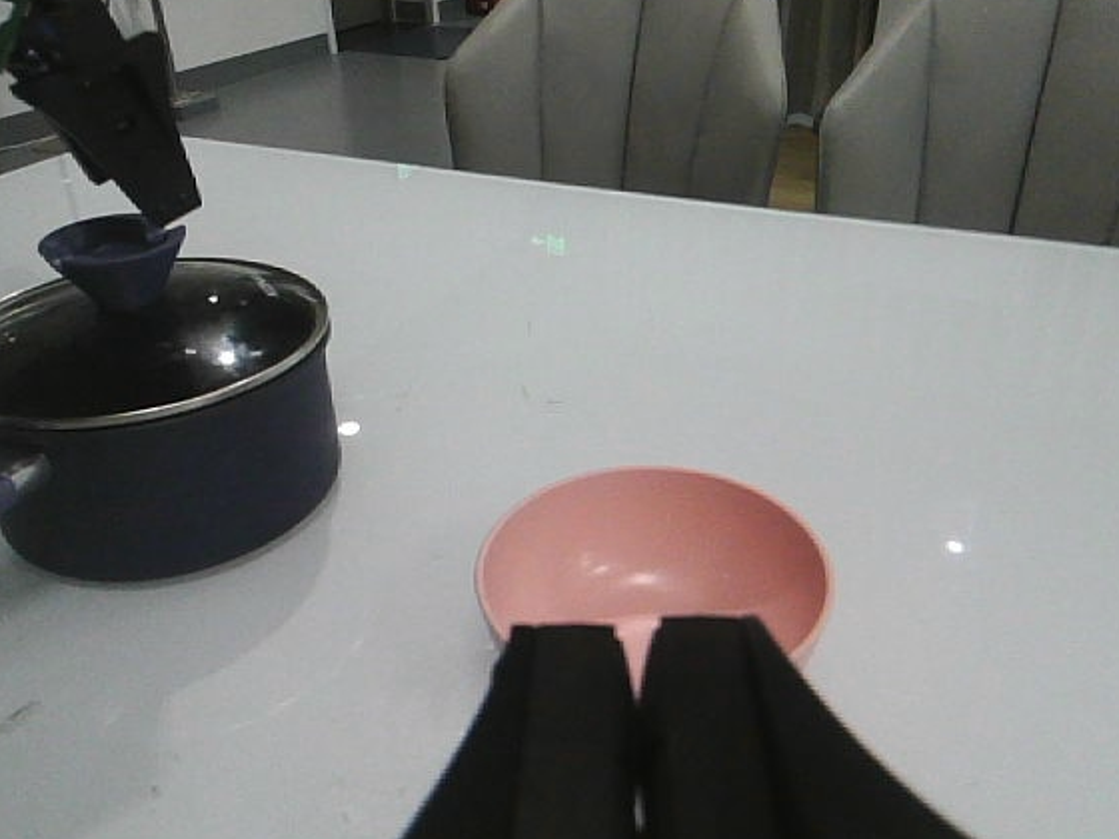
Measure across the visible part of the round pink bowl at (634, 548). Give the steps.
Real size ≈ 13.6 cm
Edges: (478, 596), (822, 550)
Apparent size = sqrt((822 - 478)^2 + (596 - 550)^2) = 347 px
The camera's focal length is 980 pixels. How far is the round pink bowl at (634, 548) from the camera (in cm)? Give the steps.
Depth = focal length * real size / apparent size = 980 * 13.6 / 347 = 38.4 cm
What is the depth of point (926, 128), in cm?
120.6
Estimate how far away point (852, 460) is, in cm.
54.0
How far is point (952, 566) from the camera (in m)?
0.463
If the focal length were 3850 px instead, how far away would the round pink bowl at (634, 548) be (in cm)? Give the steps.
Depth = focal length * real size / apparent size = 3850 * 13.6 / 347 = 150.9 cm
